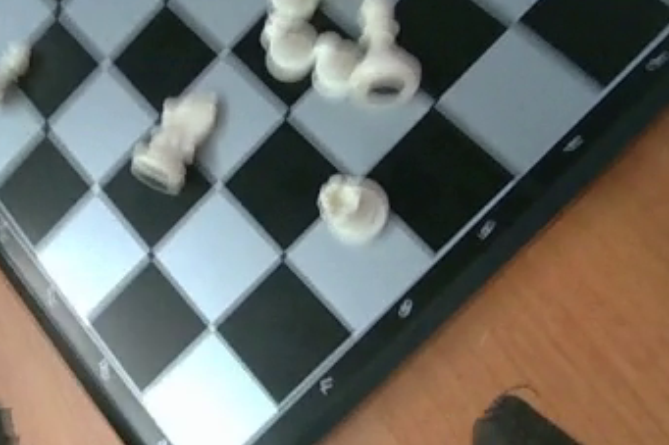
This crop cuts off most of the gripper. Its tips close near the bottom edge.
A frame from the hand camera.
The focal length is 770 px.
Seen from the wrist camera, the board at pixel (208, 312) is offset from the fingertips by 11 mm to the left.
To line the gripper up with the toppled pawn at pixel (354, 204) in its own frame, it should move 30 mm to the right and 31 mm down.
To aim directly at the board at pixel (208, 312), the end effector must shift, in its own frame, down.
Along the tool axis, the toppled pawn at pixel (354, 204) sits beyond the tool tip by 117 mm.
